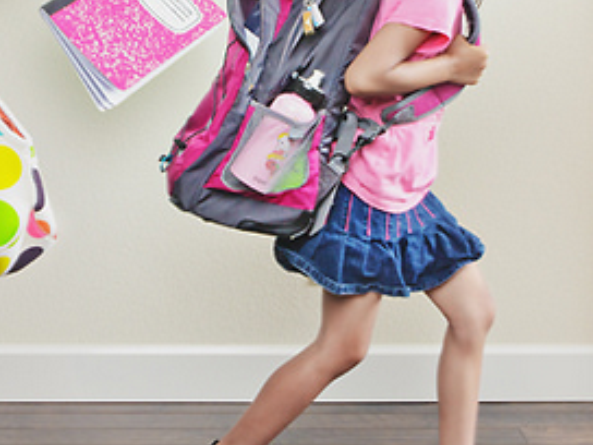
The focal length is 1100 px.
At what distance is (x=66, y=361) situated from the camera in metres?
2.35

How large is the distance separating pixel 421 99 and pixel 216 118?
0.29 metres

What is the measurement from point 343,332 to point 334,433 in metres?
0.62

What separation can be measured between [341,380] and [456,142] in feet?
1.84

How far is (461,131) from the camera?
2406 mm

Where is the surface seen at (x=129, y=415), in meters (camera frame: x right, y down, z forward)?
(-0.34, 0.39, 2.26)

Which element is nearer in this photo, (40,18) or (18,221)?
(18,221)

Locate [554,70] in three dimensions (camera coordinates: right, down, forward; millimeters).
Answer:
(542, -323, 2412)

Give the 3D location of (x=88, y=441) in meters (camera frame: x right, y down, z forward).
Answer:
(-0.39, 0.41, 2.06)

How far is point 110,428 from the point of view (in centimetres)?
215

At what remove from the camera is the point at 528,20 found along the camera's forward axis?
2394 mm

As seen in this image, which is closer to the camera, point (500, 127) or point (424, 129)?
point (424, 129)

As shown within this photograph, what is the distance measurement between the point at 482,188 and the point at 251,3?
3.18ft

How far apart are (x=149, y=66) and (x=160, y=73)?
0.09m

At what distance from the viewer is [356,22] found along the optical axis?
1.60 meters

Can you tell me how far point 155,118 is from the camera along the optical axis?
92.2 inches

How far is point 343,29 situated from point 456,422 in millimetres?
597

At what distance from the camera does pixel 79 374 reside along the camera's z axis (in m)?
2.35

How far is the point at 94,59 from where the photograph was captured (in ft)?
7.18

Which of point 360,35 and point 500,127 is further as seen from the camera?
point 500,127

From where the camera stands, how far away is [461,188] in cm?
241
